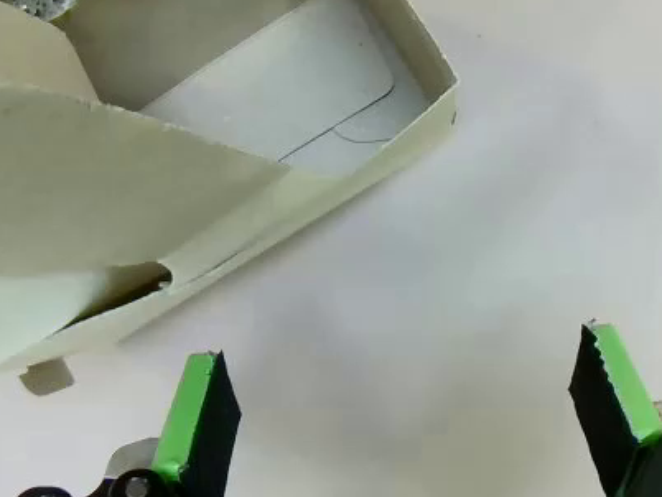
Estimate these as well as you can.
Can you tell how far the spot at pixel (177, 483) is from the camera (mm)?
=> Approx. 100 mm
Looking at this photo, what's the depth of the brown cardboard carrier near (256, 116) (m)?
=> Approx. 0.251 m
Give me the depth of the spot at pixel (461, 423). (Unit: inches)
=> Approx. 9.3 in
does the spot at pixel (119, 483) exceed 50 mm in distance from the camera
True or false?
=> True
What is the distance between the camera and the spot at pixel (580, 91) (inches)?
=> Approx. 8.8 in
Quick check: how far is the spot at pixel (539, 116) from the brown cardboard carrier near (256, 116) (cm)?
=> Approx. 11.9 cm
